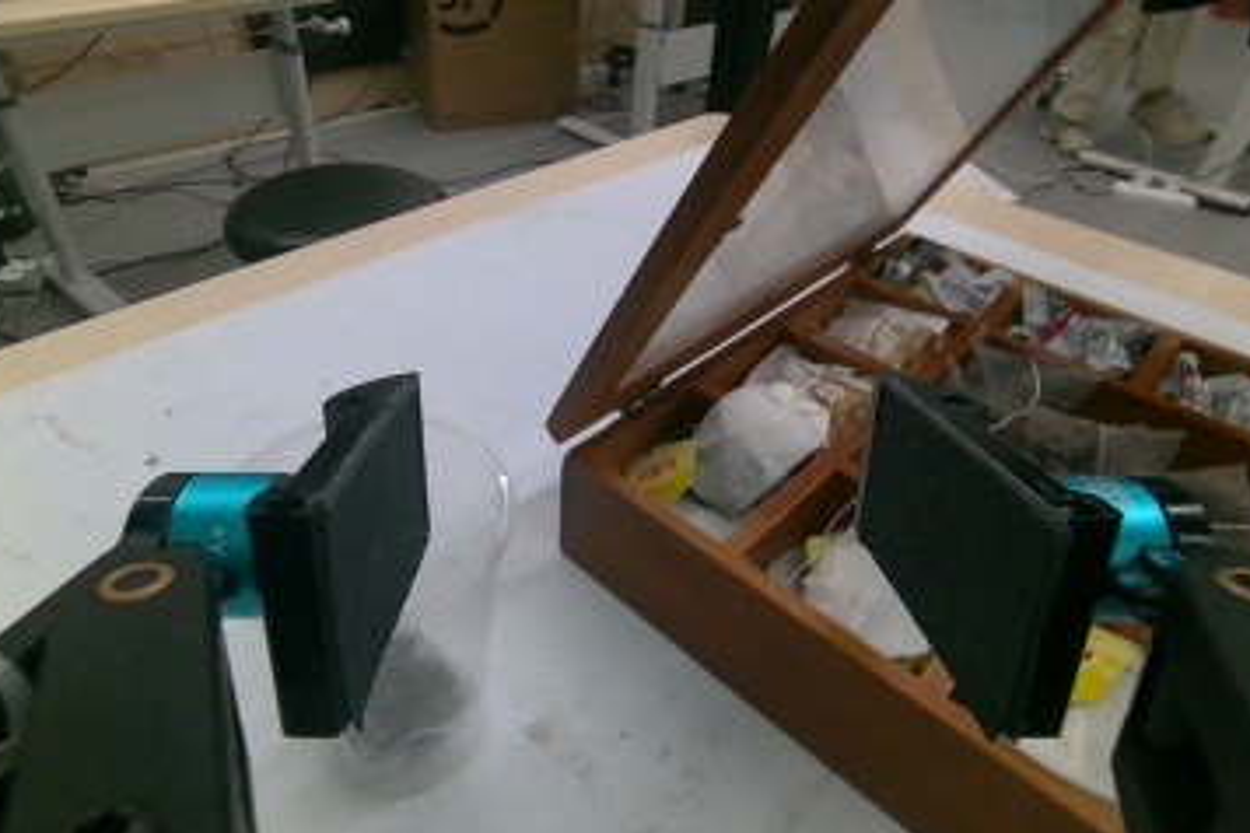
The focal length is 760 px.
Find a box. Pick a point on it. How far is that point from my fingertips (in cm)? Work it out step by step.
Where the fingertips would meet: pixel (647, 461), depth ~ 11.2 cm
Box: pixel (491, 61), depth ~ 248.7 cm
Ahead = object depth - fingertip depth = 248.7 - 11.2 = 237.5 cm
Right of the fingertips ~ -28.2 cm
Down from the fingertips ~ -117.6 cm
Straight-line distance = sqrt(ahead**2 + right**2 + down**2) = sqrt(237.5**2 + (-28.2)**2 + (-117.6)**2) = 266.5 cm
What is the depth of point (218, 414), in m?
0.345
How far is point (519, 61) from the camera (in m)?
2.527
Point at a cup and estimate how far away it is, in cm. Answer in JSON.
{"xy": [393, 757], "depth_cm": 19.9}
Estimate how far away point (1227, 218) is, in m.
2.284
